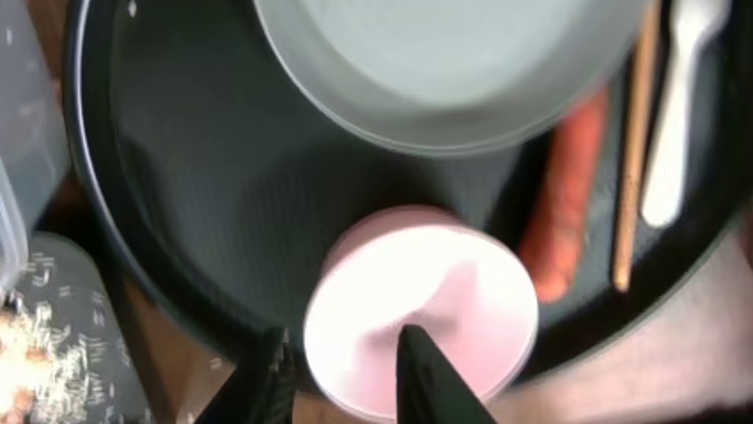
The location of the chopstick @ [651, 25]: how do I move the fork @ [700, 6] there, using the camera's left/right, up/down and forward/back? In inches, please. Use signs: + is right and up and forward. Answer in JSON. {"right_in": -0.8, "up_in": -0.3, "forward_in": 0.3}
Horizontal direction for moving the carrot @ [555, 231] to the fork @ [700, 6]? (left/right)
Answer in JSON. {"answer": "right"}
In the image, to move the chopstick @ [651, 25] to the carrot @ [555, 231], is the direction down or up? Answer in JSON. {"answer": "down"}
